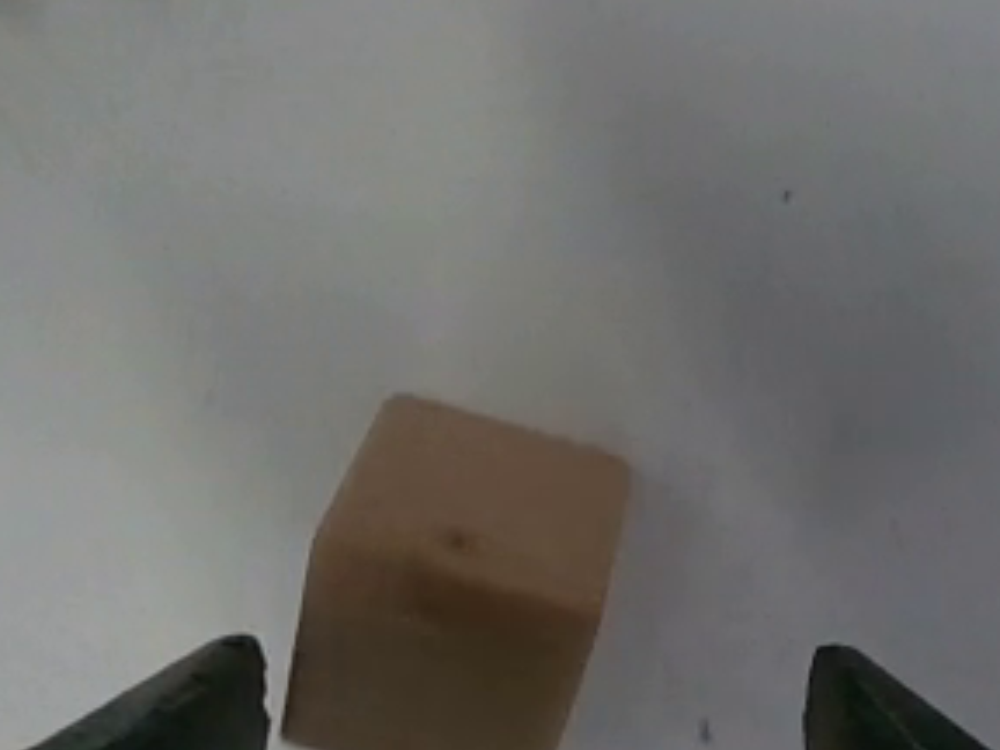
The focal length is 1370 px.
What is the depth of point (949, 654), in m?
0.17
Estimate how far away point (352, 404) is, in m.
0.16
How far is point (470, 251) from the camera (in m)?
0.15
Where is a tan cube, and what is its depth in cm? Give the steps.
Position in the image: (456, 598)
Opposite edges: (312, 558), (595, 639)
Size in the image = √((595 − 312)² + (639 − 558)²) = 294 px
Actual size ≈ 3.0 cm
Distance from the camera = focal length × actual size ÷ size in the image = 1370 × 3.0 ÷ 294 = 14.0 cm
